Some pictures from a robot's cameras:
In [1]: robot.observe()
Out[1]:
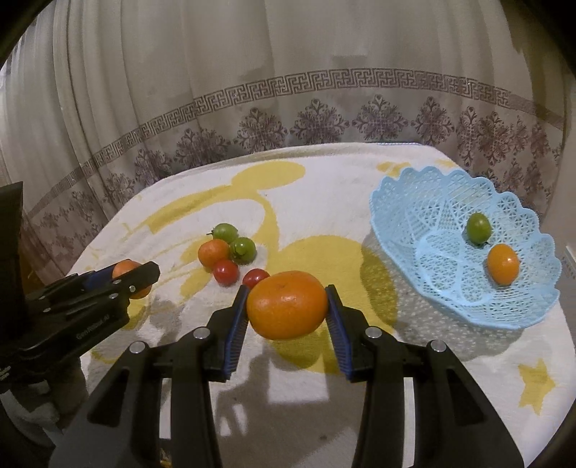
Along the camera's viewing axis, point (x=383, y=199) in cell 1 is 0.201 m out.
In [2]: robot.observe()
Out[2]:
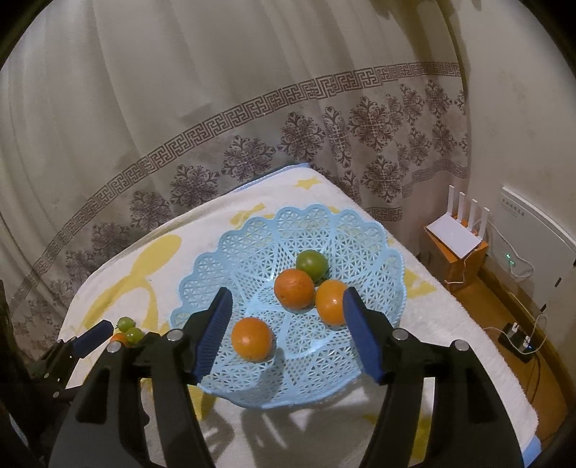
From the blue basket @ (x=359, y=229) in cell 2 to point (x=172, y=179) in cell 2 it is 0.480 m.
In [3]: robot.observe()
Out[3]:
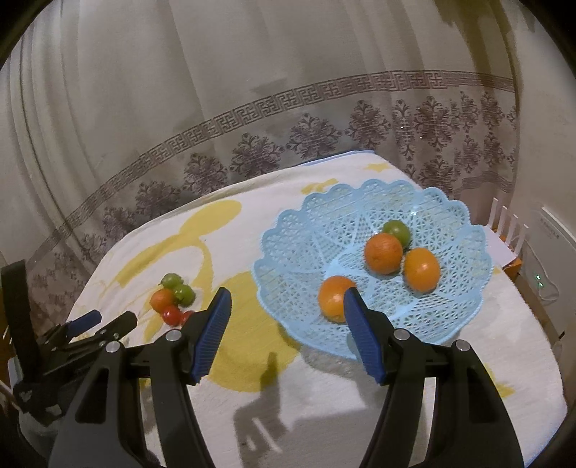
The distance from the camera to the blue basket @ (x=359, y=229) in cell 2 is 0.214 m.
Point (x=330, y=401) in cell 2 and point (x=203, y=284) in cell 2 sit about 0.176 m from each other.
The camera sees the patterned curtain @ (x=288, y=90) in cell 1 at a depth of 0.435 m.
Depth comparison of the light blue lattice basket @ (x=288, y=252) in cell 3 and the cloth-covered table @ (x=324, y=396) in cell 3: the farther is the light blue lattice basket.
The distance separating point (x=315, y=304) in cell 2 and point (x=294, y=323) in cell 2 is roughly 0.031 m.
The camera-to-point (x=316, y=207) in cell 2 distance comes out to 0.250 m.
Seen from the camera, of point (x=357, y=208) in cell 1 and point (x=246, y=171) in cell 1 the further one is point (x=246, y=171) in cell 1.
